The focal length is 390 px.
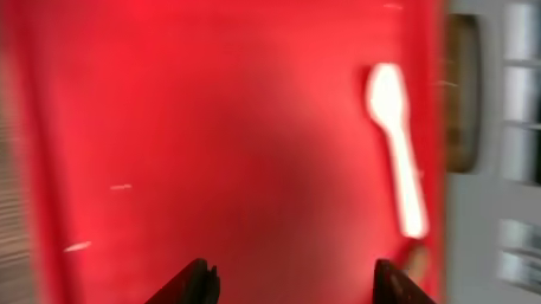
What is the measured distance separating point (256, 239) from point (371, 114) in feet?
0.427

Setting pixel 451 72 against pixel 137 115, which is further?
pixel 451 72

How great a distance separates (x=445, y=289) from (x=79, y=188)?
14.02 inches

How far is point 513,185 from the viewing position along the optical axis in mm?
319

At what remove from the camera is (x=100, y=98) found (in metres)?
0.202

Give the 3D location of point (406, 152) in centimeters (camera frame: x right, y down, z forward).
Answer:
(11.3, 0.0, 31.1)

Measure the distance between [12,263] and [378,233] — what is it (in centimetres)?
24.7

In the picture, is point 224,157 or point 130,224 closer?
point 130,224

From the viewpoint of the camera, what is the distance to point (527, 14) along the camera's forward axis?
0.291 meters

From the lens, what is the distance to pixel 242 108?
0.796 ft

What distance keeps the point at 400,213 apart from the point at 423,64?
0.129 m

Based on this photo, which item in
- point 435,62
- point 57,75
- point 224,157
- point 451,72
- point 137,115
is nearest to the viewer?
point 57,75

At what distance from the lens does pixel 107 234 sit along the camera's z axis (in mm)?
212

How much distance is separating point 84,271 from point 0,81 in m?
0.102

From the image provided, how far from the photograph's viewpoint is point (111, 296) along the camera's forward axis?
217 mm

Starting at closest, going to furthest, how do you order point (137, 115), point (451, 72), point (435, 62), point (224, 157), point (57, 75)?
point (57, 75) → point (137, 115) → point (224, 157) → point (435, 62) → point (451, 72)

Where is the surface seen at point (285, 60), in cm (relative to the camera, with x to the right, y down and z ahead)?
(1.1, -6.1, 25.4)

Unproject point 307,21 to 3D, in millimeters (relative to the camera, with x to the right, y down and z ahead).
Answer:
(25, -89, 259)

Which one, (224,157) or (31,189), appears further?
(224,157)

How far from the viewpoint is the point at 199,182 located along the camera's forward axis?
0.234 m

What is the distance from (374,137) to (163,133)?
0.542 feet

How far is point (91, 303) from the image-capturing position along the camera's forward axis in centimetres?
21.2

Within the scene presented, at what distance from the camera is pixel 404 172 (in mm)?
311
